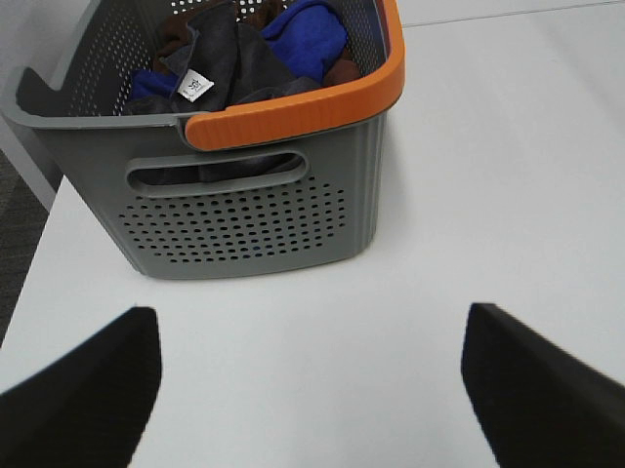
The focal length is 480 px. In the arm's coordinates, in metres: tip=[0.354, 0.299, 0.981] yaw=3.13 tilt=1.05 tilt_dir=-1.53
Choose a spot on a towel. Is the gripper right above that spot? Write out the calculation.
Towel: at (223, 59)
Spot straight below the gripper: below the image
Gap right in the image ≈ -0.096 m
Gap up in the image ≈ 0.359 m
Image right, in the arm's axes = (cos(yaw), sin(yaw)) = (cos(3.13), sin(3.13)) = (-1.000, 0.012)
Image up, in the arm's axes = (-sin(yaw), cos(yaw)) = (-0.012, -1.000)
Move = gap right × image right + gap up × image up = -0.096 × (-1.000, 0.012) + 0.359 × (-0.012, -1.000) = (0.092, -0.360) m
New position = tip + move = (0.354, 0.299) + (0.092, -0.360) = (0.446, -0.061) m
Length of the move = √(0.092² + (-0.360)²) = 0.372 m
Lined up (within 0.02 m)? 0.372 ≥ 0.02, so no
